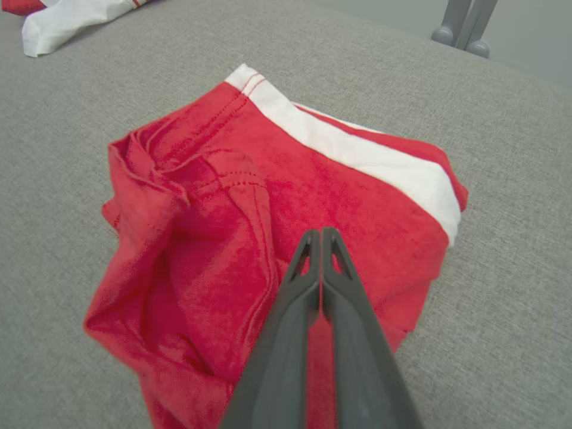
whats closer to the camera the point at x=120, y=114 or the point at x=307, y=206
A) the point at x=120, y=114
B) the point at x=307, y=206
B) the point at x=307, y=206

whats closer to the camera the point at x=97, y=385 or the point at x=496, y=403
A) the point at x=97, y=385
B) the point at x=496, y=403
B) the point at x=496, y=403

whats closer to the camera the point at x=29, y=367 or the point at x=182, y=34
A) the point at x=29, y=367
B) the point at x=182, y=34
A) the point at x=29, y=367

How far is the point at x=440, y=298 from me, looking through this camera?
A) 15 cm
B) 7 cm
A) 15 cm

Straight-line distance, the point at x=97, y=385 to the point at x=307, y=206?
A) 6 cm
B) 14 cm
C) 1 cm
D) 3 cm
B) 14 cm

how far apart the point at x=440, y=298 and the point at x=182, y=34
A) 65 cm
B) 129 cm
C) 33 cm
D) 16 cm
C) 33 cm

